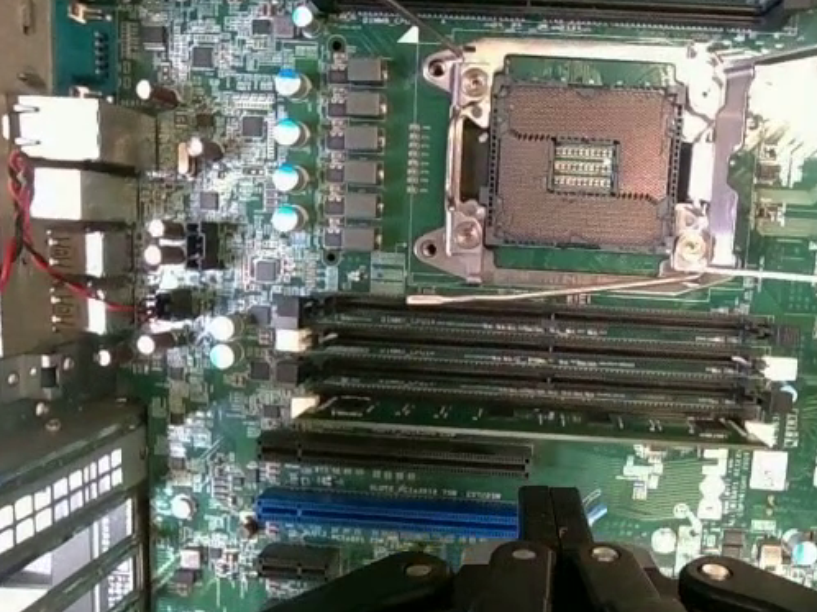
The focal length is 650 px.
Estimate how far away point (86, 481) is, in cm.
19.0
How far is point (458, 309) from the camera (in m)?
0.205
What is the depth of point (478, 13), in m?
0.197
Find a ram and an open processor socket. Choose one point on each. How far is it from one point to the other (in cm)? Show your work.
Ram: at (535, 399), depth ≈ 21.0 cm
Open processor socket: at (575, 168), depth ≈ 20.2 cm
Gap across the image ≈ 7.4 cm
Depth gap = 21.0 - 20.2 = 0.8 cm
Total distance = √(gap across the image² + depth gap²) = √(7.4² + 0.8²) = 7.4 cm
